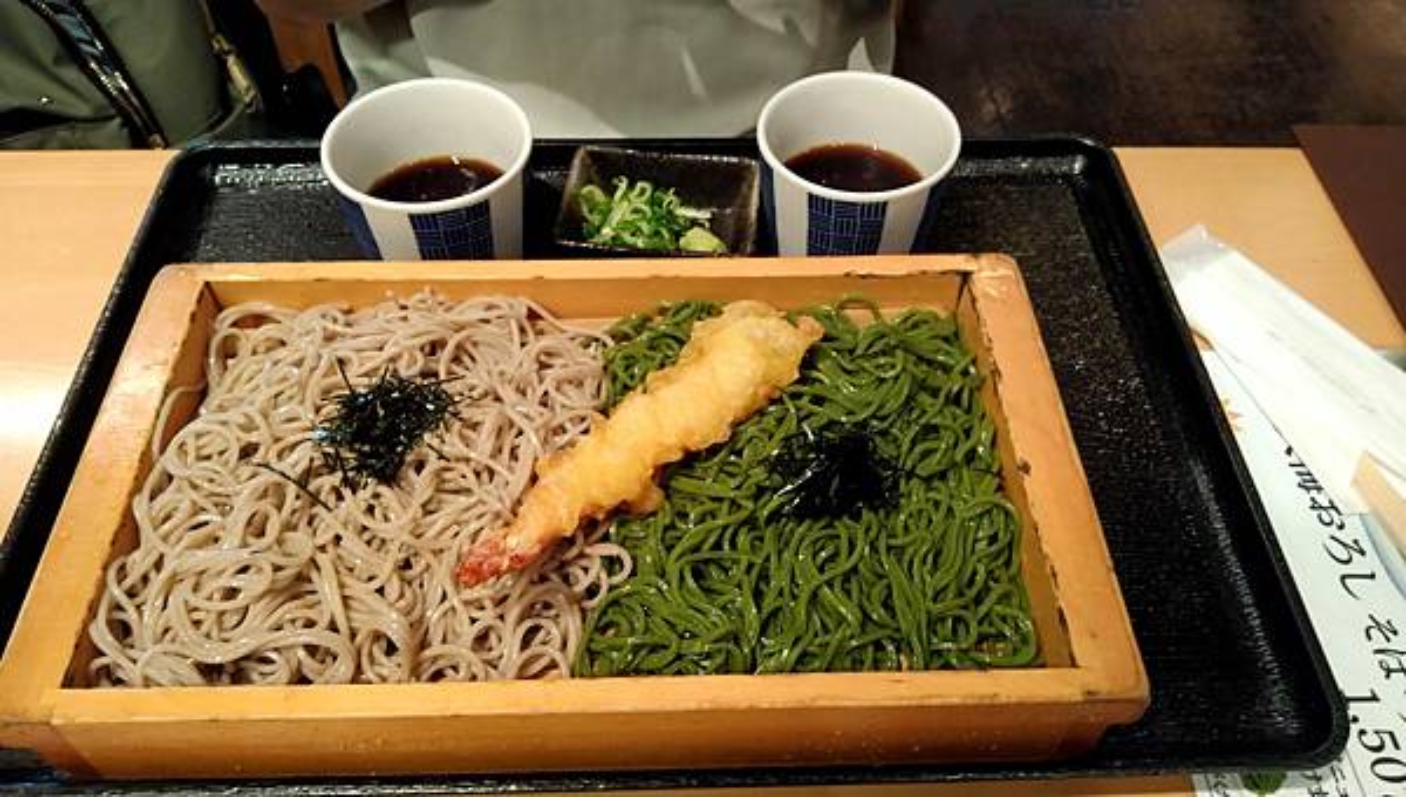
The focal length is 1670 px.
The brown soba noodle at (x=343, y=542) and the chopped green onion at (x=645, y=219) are 0.168 m apart.
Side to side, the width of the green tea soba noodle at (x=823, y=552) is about 0.135 m.
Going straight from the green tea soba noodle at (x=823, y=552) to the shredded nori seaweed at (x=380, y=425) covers 0.146 m.
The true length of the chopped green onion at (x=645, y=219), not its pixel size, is 0.056 m.
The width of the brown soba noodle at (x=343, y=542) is 0.173 m.
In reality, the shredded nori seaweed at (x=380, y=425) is 0.045 m wide.
